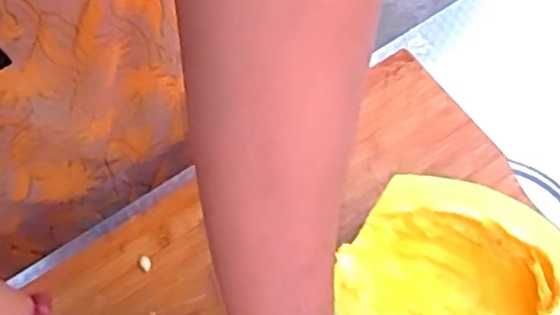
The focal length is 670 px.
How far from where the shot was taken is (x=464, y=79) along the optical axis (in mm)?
659

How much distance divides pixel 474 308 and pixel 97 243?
0.29 meters

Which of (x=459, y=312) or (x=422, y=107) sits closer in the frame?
(x=459, y=312)

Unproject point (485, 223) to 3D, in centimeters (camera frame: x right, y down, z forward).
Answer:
(13.8, 4.4, 43.6)

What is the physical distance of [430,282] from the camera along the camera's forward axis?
18.71 inches

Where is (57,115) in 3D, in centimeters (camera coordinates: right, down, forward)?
(-18.1, -3.3, 56.9)

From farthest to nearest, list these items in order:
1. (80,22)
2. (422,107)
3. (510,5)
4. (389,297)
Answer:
(510,5) > (422,107) > (80,22) > (389,297)

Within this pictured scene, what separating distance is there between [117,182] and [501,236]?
0.43 meters

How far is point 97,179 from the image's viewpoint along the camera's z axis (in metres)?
0.70

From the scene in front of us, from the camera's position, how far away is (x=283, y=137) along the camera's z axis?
0.28 m

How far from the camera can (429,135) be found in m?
0.55

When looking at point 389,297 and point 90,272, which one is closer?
point 389,297

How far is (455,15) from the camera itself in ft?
2.19

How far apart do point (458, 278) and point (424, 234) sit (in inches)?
1.73

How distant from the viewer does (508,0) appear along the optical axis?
65.1 centimetres

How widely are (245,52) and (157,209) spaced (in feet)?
0.95

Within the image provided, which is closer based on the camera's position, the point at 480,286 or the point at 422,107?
the point at 480,286

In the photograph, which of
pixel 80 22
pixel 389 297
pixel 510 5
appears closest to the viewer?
pixel 389 297

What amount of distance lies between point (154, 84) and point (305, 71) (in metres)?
0.40

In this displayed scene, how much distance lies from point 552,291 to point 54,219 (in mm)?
504

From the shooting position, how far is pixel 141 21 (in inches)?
23.15

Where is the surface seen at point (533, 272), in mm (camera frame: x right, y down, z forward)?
(169, 76, 429)

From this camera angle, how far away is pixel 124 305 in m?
0.50
